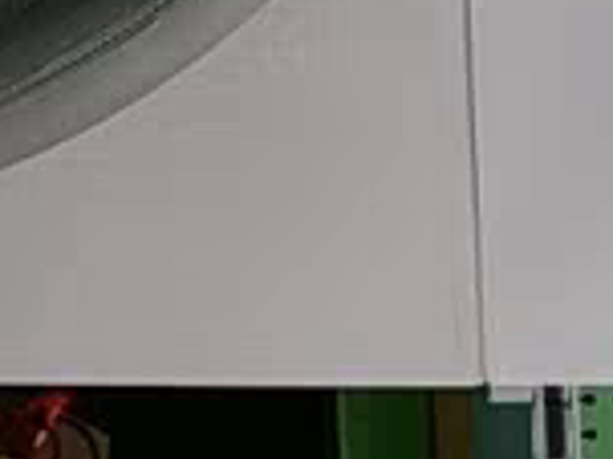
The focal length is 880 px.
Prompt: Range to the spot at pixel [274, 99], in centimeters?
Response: 45.0 cm

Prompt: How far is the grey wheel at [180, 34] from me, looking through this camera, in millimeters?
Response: 125 mm

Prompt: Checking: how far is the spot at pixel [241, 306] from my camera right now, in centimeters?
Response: 45.6 cm

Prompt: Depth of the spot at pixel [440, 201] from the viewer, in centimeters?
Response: 45.4 cm

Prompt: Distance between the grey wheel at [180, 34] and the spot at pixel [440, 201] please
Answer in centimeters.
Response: 34.0 cm

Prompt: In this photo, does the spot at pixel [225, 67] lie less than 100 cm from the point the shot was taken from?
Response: yes

